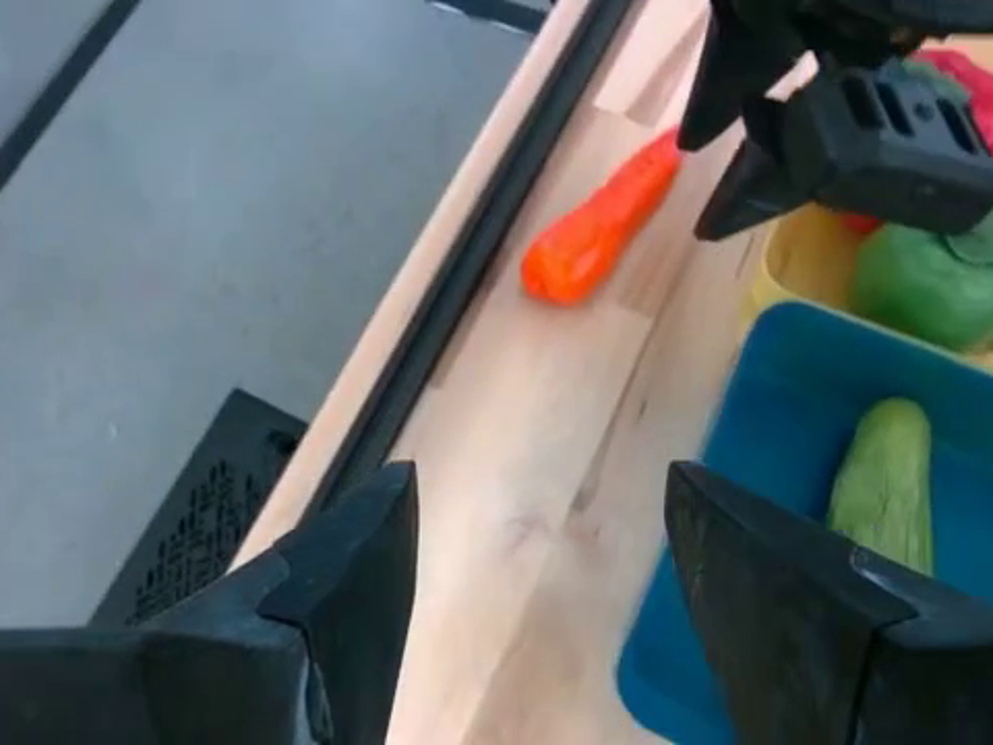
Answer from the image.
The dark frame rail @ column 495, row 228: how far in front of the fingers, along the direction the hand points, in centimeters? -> 28.4 centimeters
